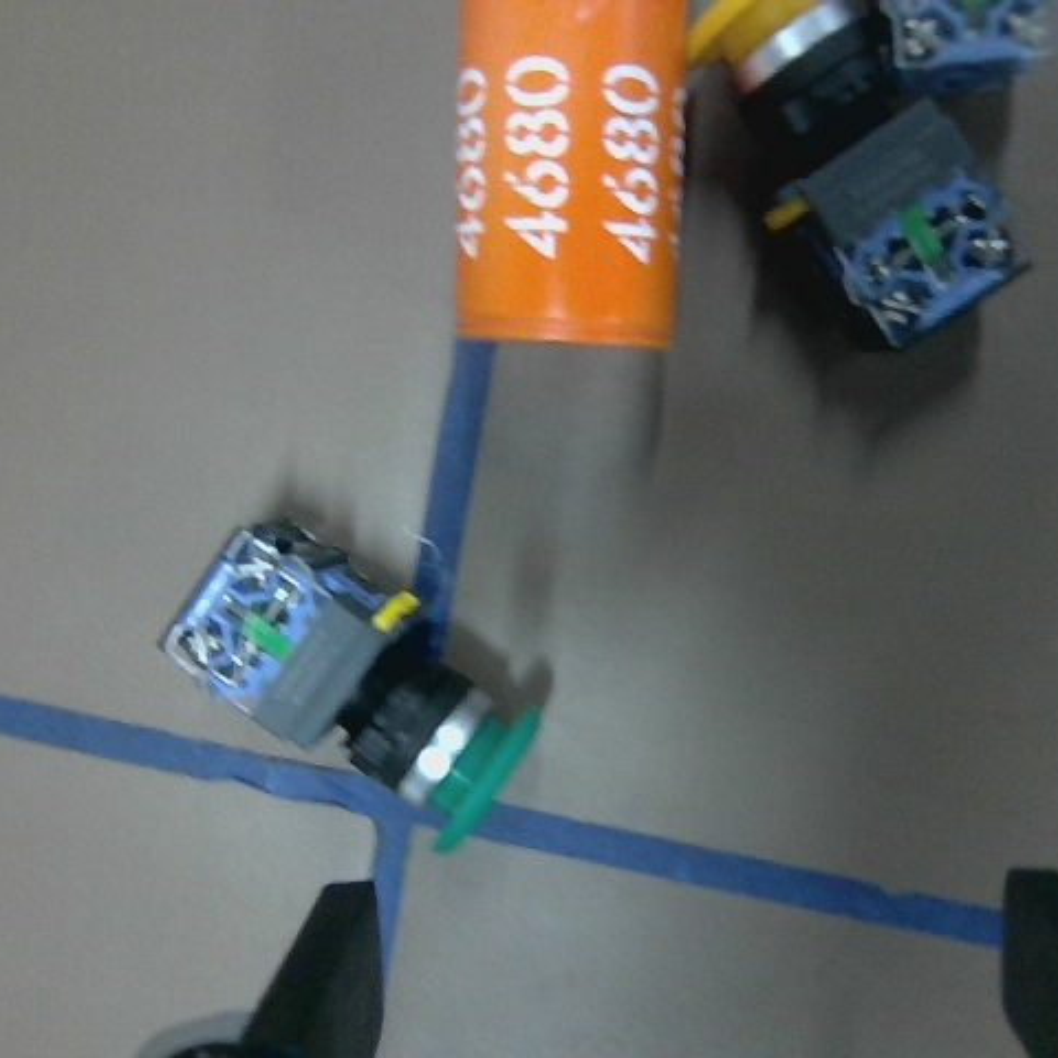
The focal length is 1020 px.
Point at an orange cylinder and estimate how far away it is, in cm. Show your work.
Position in the image: (569, 89)
Edge pixels: (457, 174), (682, 174)
Apparent size = 682 − 457 = 225 px
Physical size ≈ 4.5 cm
Depth = focal length × physical size ÷ apparent size = 1020 × 4.5 ÷ 225 = 20.4 cm
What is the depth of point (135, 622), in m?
0.252
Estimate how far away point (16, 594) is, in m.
0.252
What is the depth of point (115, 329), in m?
0.244
